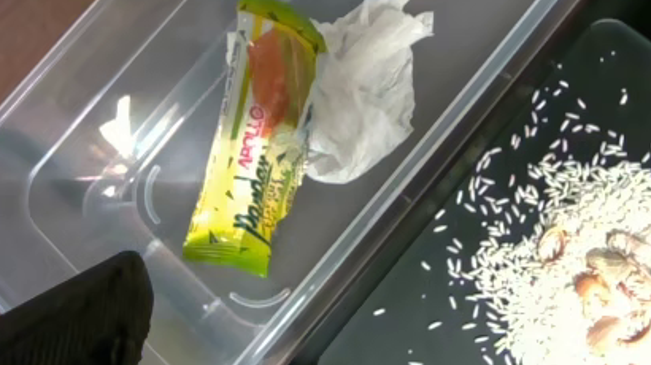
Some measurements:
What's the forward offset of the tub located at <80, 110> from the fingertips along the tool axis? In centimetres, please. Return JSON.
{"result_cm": 12.6}
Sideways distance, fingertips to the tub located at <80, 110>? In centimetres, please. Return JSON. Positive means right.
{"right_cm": -13.5}
